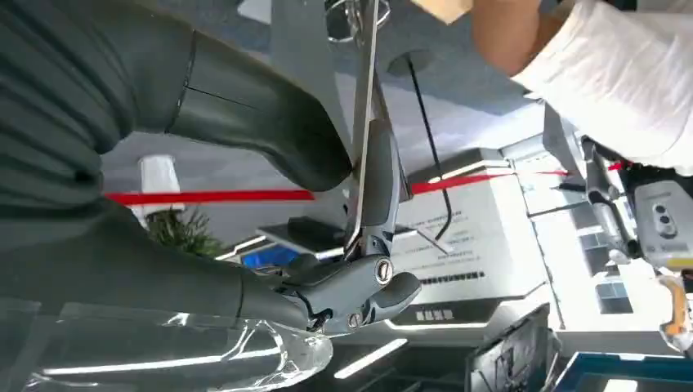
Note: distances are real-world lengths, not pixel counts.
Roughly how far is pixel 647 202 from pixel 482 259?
3.989 meters

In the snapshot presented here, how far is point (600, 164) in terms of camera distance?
5.306ft

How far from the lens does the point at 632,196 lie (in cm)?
143.8

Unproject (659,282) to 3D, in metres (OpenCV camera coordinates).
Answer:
(1.253, 0.336, 1.405)

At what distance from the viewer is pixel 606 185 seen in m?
1.598

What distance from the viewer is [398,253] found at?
20.118 ft

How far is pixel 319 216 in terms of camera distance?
1.163 m

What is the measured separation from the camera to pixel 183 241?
264.6 cm

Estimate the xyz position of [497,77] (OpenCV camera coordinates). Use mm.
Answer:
(1254, -1006, 2933)

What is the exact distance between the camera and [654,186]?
135.2 cm

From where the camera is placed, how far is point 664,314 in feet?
4.562

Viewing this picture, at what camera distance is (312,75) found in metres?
1.310

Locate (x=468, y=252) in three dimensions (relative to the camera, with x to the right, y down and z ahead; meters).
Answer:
(1.842, 0.822, 5.342)

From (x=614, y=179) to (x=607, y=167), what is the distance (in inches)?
2.48
